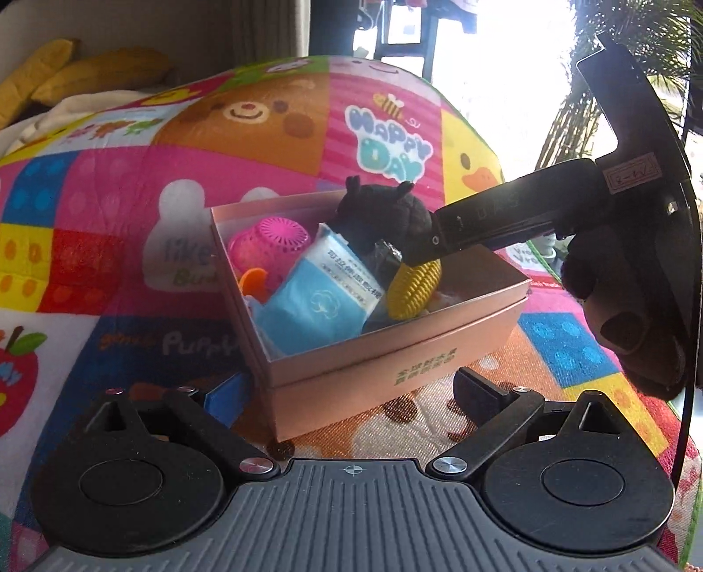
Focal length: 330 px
Euclidean distance the pink box at 396,352 to the spot at 217,455	118mm.
Euclidean distance the spot at 505,84 to the spot at 413,36	944mm.
Euclidean distance the spot at 522,116 to the spot at 495,177	1816mm.
Euclidean distance the spot at 495,30 to the spot at 138,162	2212mm.
deeper of the pink box at 396,352 and the spot at 138,162	The spot at 138,162.
greater camera distance (the spot at 505,84, the spot at 217,455)	The spot at 505,84.
the spot at 522,116 depth estimate	1757mm.
